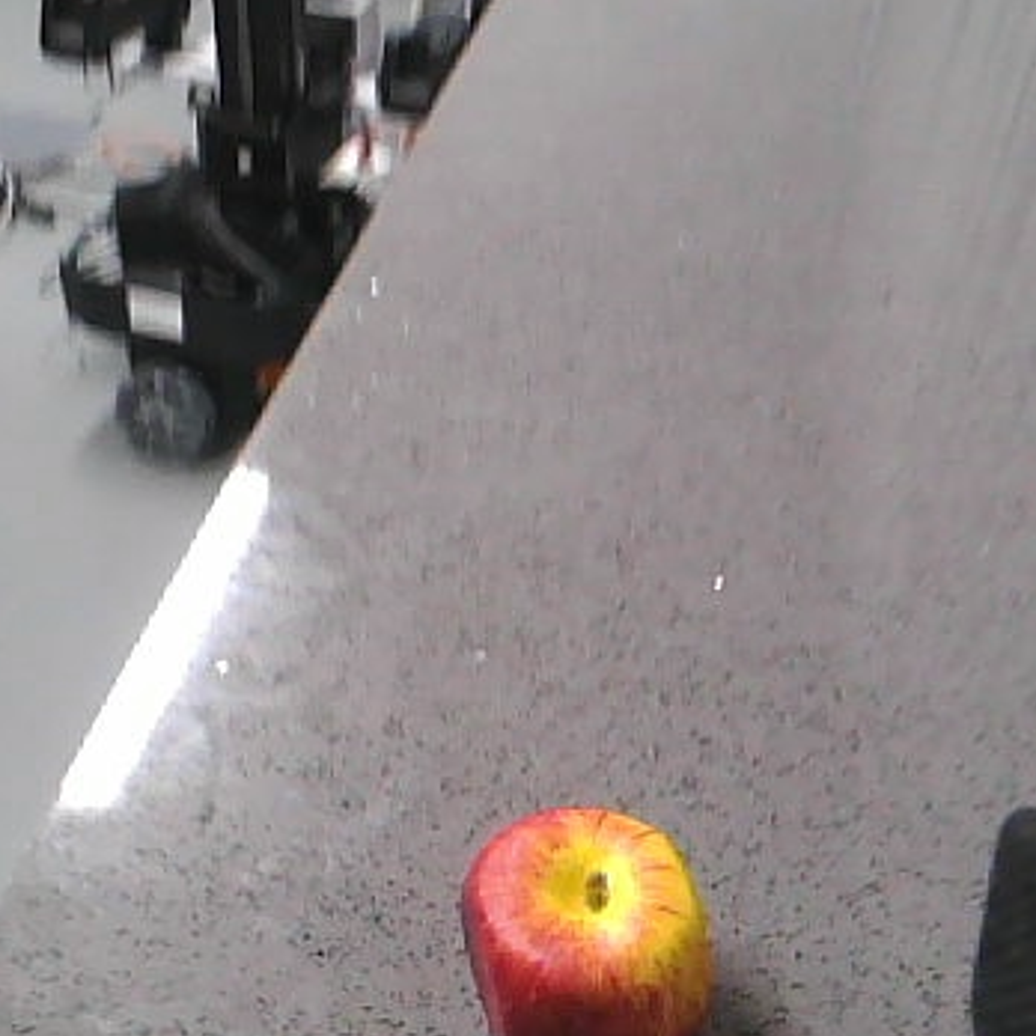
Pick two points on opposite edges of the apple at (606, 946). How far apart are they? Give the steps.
Real span ≈ 6.5 cm
Edge pixels: (474, 979), (708, 921)
Apparent span = √((708 - 474)² + (979 - 921)²) = 241 px
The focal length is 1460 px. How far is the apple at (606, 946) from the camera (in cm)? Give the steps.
Distance from the camera = focal length · real span / apparent span = 1460 · 6.5 / 241 = 39.4 cm
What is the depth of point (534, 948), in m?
0.385
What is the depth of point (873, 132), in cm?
101.5
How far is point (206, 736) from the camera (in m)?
0.526
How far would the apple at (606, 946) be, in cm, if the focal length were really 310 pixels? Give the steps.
Distance from the camera = focal length · real span / apparent span = 310 · 6.5 / 241 = 8.4 cm
